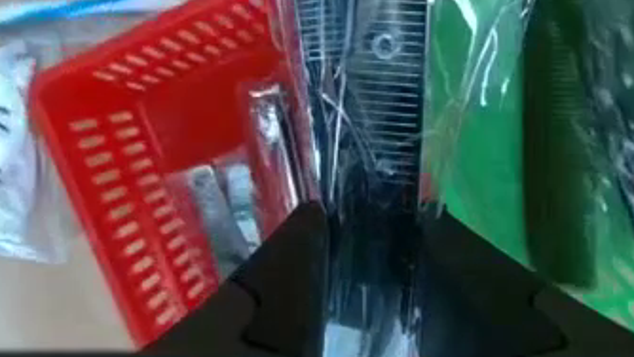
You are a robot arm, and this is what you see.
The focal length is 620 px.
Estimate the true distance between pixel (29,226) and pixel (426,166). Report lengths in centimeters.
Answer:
22.3 centimeters
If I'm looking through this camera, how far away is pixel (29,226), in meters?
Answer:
0.266 meters
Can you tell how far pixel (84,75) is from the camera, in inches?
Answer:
8.4 inches
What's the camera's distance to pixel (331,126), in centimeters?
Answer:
9.5 centimeters
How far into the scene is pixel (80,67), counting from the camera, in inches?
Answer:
8.2 inches
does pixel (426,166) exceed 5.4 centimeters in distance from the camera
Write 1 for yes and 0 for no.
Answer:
1
